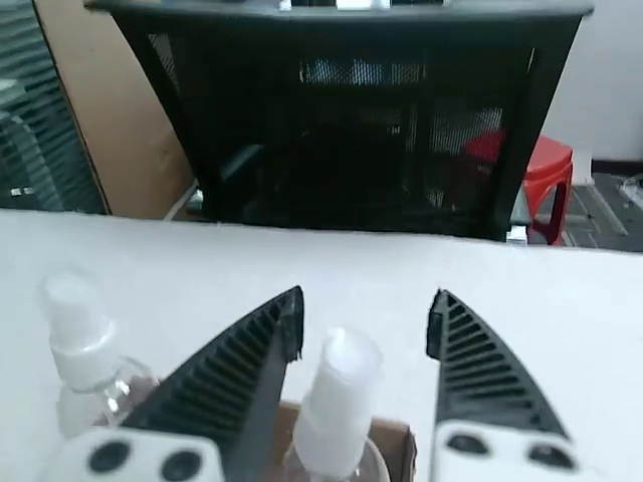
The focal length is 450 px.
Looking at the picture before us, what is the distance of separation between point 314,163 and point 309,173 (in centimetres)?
1.7

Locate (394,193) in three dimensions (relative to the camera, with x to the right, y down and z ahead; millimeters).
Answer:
(90, -67, 628)

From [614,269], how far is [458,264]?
0.445 ft

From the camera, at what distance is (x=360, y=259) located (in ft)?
1.358

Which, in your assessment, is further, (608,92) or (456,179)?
(608,92)

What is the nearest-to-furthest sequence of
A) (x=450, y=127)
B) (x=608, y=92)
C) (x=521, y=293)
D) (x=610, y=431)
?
1. (x=610, y=431)
2. (x=521, y=293)
3. (x=450, y=127)
4. (x=608, y=92)

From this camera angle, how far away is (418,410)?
0.286 m

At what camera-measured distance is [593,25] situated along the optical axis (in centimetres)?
175.4

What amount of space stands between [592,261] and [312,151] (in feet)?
1.131

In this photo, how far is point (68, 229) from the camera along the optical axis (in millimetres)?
454

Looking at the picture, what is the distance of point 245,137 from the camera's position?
58.6 centimetres

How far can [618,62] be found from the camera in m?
1.809

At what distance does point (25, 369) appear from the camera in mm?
312

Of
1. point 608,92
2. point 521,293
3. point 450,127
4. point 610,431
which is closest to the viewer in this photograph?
point 610,431

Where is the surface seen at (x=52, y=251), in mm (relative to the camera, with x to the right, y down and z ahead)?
(-257, 9, 423)

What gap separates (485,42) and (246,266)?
0.321 metres

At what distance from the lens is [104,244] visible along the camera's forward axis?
434mm

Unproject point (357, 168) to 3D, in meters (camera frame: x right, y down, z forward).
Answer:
(0.037, -0.098, 0.605)

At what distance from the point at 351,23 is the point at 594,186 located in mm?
1926

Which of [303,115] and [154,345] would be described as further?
[303,115]

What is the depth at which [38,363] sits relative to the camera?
0.316 m

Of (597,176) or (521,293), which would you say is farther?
(597,176)

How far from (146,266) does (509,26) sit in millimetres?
404
